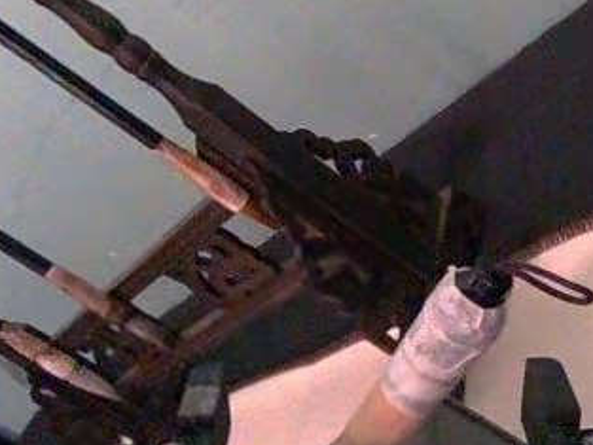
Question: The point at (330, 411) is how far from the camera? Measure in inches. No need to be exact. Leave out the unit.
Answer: 14

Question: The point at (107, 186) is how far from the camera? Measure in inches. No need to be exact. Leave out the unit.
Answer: 24

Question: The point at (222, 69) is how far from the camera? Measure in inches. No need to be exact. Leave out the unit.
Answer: 19

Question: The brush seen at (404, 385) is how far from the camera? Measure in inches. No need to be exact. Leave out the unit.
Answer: 6

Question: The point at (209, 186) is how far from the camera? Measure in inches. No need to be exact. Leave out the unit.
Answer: 11

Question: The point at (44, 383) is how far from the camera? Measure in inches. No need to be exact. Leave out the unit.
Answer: 18

